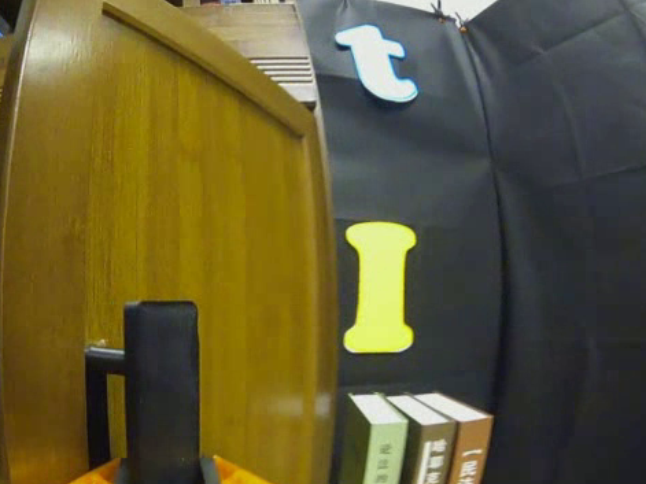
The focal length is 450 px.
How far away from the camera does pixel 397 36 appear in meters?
1.214

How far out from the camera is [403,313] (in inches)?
40.79

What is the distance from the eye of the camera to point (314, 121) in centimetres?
39.7

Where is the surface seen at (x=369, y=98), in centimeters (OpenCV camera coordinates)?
(14.8, -42.6, 112.4)

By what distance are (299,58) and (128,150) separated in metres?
0.293

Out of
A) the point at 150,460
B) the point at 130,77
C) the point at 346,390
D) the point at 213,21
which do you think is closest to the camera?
the point at 150,460

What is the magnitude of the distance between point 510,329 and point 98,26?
113.4 centimetres

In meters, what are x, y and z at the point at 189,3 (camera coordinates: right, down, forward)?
(-0.203, -0.510, 0.685)

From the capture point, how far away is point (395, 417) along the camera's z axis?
0.485 m

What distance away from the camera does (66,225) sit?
0.130 metres

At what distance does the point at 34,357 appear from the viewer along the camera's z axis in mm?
109

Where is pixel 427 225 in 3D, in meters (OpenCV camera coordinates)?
(0.266, -0.047, 1.087)

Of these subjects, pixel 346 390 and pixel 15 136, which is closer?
pixel 15 136

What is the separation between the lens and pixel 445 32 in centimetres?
127.4

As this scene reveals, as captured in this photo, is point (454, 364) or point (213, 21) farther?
point (454, 364)

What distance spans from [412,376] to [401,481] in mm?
580

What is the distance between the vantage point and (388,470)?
451mm

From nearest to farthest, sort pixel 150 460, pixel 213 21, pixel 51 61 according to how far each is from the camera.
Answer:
pixel 150 460
pixel 51 61
pixel 213 21

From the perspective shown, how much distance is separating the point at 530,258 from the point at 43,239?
111.2 cm

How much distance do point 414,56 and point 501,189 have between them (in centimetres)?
49.0

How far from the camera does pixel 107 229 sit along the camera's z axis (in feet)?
0.496

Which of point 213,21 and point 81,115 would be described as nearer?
point 81,115

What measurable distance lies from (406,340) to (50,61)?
1.012 metres
